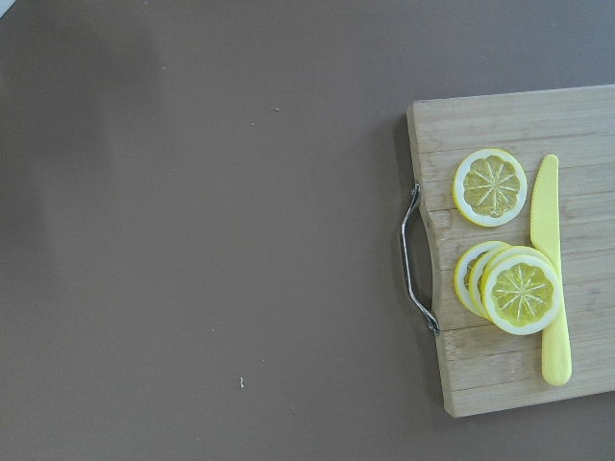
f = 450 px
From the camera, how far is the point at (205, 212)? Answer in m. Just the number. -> 0.336
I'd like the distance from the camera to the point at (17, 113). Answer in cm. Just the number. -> 32.8
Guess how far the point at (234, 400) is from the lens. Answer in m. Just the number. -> 0.332
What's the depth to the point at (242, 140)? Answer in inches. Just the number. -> 13.5
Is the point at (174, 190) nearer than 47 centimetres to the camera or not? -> yes
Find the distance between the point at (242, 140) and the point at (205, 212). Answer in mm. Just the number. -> 62
